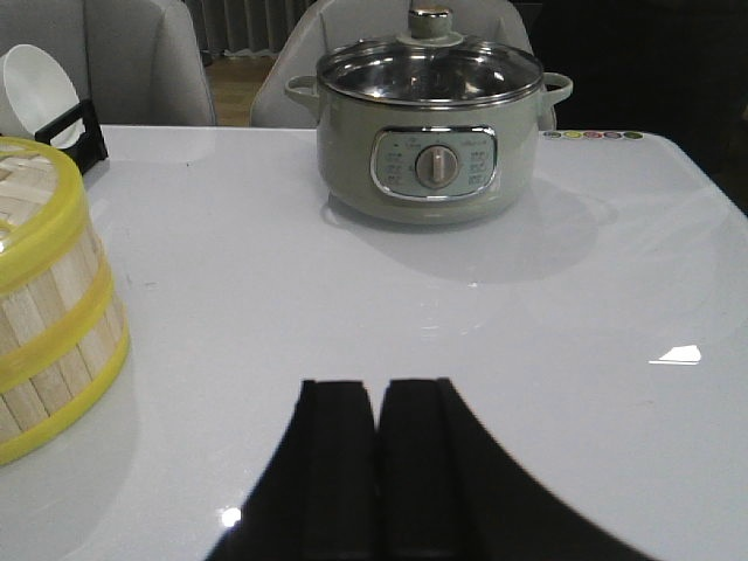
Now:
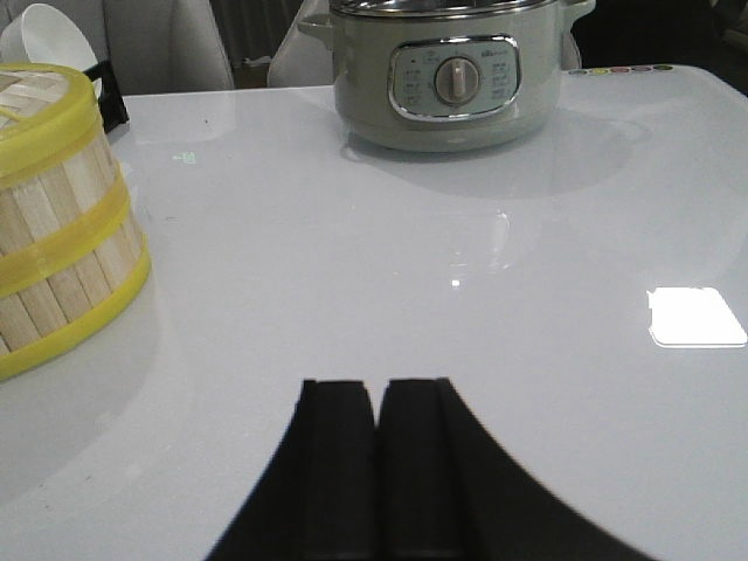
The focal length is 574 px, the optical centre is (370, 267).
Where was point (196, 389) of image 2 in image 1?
[174, 494]
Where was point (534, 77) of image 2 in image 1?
[510, 162]
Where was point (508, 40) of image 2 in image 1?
[487, 131]
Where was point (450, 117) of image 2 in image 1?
[428, 198]
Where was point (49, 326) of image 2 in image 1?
[30, 421]
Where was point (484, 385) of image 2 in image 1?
hidden
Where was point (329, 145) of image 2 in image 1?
[309, 203]
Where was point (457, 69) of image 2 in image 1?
[438, 156]
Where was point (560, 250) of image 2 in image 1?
[526, 348]
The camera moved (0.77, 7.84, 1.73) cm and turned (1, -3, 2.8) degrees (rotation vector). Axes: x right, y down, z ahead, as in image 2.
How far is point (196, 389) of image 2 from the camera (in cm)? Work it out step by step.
In image 1: (174, 494)
Lens distortion: small
Corrected for the turn = (174, 494) rotated by (-1, 3, -2.8) degrees = (217, 510)
Parallax in y = 510 - 389 = 121 px
Pixels from centre = 510 - 267 = 243 px
Depth = (focal length * move down - pixels from centre * move ahead) / parallax = (574 * 7.84 - 243 * 1.73) / 121 = (4500.16 - 420.39) / 121 = 4079.77 / 121 = 33.7 cm
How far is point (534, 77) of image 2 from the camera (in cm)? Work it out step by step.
In image 1: (510, 162)
Lens distortion: small
Corrected for the turn = (510, 162) rotated by (-1, 3, -2.8) degrees = (537, 163)
Parallax in y = 163 - 77 = 86 px
Pixels from centre = 163 - 267 = -104 px
Depth = (focal length * move down - pixels from centre * move ahead) / parallax = (574 * 7.84 - (-104) * 1.73) / 86 = (4500.16 - (-179.92)) / 86 = 4680.08 / 86 = 54.4 cm
